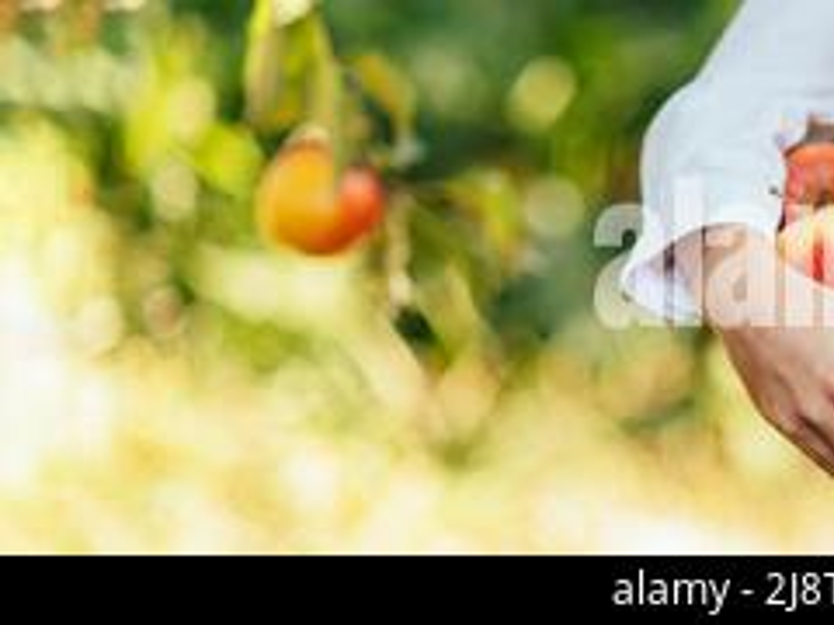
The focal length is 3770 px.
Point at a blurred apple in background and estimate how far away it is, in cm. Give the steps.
Location: (317, 199)
Edges: (262, 185), (380, 217)
Apparent size = sqrt((380 - 262)^2 + (217 - 185)^2) = 122 px
Actual size ≈ 7.2 cm
Distance = focal length * actual size / apparent size = 3770 * 7.2 / 122 = 222.5 cm
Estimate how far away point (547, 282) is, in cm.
254.6
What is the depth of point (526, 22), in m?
2.53
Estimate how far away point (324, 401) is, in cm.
265.1
